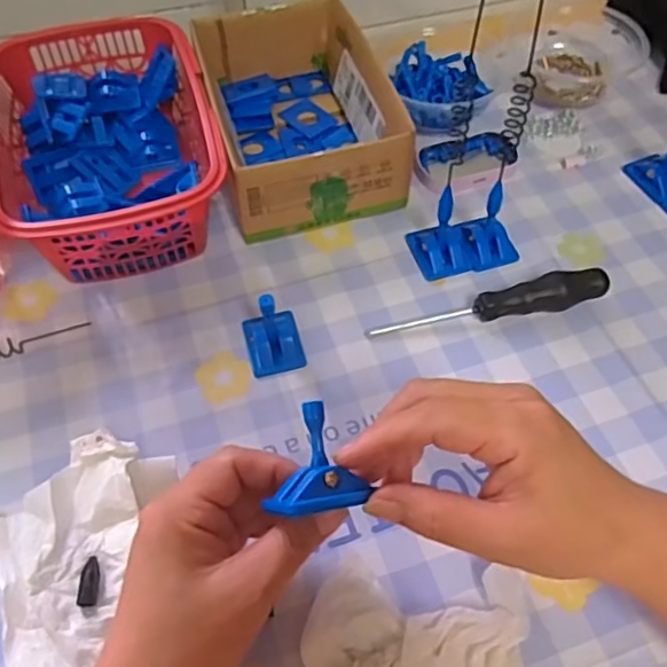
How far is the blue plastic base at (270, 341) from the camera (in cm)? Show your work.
Edges: (261, 295), (281, 373)
Real size parallel to the image plane ~ 5.0 cm
Size in the image = sqrt((281 - 261)**2 + (373 - 295)**2) = 81 px
Focal length ~ 660 px
Distance from the camera = focal length * real size / size in the image = 660 * 5.0 / 81 = 40.7 cm
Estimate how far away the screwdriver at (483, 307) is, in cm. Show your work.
Edges: (376, 328), (603, 296)
Real size parallel to the image plane ~ 14.9 cm
Size in the image = sqrt((603 - 376)**2 + (328 - 296)**2) = 229 px
Distance from the camera = focal length * real size / size in the image = 660 * 14.9 / 229 = 42.9 cm
